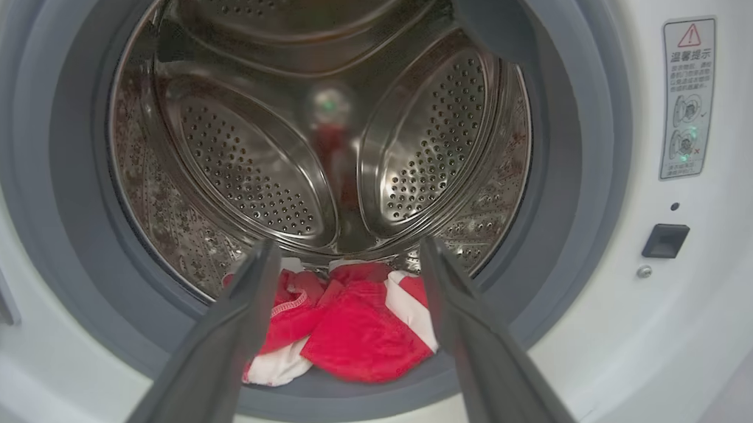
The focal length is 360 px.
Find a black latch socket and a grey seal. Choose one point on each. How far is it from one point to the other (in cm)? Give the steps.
Black latch socket: at (664, 241), depth ~ 19.7 cm
Grey seal: at (75, 264), depth ~ 19.2 cm
Difference in the image plane ~ 32.8 cm
Depth difference = 19.7 - 19.2 = 0.5 cm
Straight-line distance = sqrt(difference in the image plane**2 + depth difference**2) = sqrt(32.8**2 + 0.5**2) = 32.8 cm
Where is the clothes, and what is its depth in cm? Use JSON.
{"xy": [357, 330], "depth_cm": 28.1}
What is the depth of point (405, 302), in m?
0.285
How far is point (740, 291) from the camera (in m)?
0.192
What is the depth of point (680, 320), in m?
0.211
